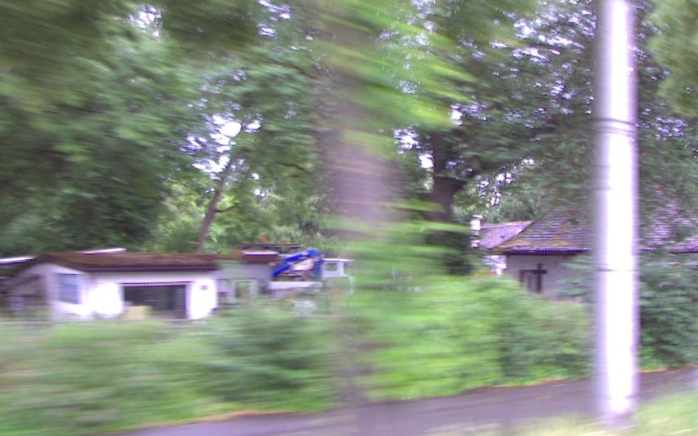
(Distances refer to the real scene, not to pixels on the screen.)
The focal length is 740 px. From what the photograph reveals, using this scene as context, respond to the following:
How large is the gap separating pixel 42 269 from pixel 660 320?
16195 mm

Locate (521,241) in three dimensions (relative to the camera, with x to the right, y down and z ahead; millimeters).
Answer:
(7058, 946, 30031)

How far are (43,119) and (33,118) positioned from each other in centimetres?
20

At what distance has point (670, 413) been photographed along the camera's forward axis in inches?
264

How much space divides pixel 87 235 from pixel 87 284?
50.3ft

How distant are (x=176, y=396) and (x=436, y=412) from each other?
2747 millimetres

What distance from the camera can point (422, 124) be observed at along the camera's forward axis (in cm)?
394

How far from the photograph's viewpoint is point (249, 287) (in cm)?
2437

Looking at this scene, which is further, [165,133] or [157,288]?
[157,288]

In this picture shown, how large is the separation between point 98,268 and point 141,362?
10346 millimetres

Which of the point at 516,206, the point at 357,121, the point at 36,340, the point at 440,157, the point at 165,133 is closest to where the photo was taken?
the point at 357,121

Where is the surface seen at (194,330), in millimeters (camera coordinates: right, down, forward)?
(-1922, 1359, 9157)

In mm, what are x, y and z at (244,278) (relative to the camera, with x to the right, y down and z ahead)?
(-3505, 1972, 24721)

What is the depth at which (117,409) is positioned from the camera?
6890mm

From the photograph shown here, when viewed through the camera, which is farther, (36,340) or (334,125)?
(36,340)

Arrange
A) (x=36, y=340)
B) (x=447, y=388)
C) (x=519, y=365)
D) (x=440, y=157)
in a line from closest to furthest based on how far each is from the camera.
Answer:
(x=36, y=340) → (x=447, y=388) → (x=519, y=365) → (x=440, y=157)

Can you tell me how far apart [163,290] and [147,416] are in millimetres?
15584

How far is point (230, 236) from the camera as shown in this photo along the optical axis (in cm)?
3648

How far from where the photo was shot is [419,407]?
8.25 meters

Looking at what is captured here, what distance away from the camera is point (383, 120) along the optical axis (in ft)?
13.0

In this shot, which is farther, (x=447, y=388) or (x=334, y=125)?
(x=447, y=388)

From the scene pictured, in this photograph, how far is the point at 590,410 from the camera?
22.2ft

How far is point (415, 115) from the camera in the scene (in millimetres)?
3867
